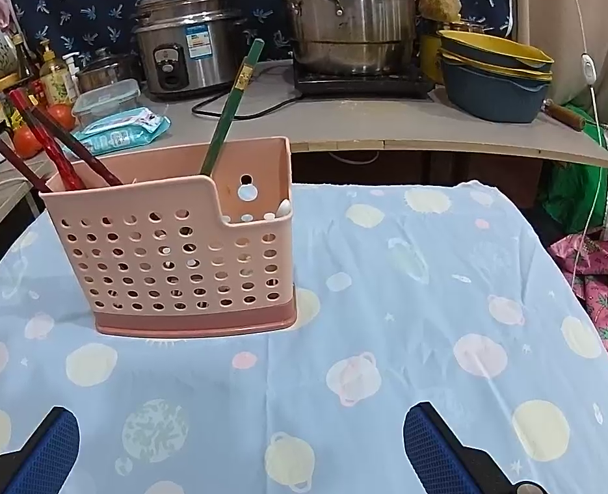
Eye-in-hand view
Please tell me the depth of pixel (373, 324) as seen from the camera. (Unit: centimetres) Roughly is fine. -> 33 centimetres
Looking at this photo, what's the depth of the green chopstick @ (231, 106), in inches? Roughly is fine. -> 10 inches
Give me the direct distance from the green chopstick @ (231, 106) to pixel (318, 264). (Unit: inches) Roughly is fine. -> 7 inches
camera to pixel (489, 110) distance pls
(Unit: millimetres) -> 668 millimetres
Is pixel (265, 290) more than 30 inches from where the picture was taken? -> no
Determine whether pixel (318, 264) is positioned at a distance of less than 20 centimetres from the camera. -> no
